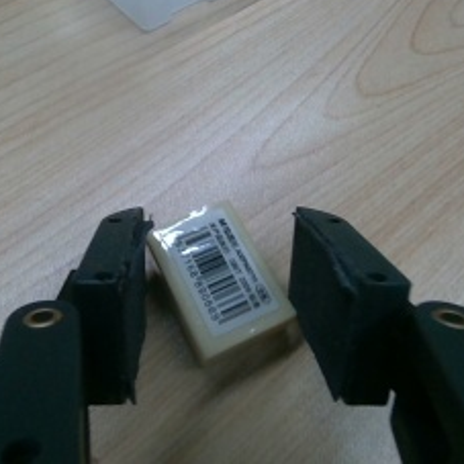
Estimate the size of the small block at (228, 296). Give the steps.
Actual span ≈ 3.1 cm
Edges: (192, 211), (249, 343)
Span in pixels = √((249 - 192)² + (343 - 211)²) = 144 px
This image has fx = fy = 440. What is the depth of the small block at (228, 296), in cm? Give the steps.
Distance from the camera = focal length · actual span / span in pixels = 440 · 3.1 / 144 = 9.5 cm
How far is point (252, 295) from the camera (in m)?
0.089
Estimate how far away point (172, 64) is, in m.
0.147
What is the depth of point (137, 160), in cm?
12.9
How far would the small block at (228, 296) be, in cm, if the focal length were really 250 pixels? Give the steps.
Distance from the camera = focal length · actual span / span in pixels = 250 · 3.1 / 144 = 5.4 cm
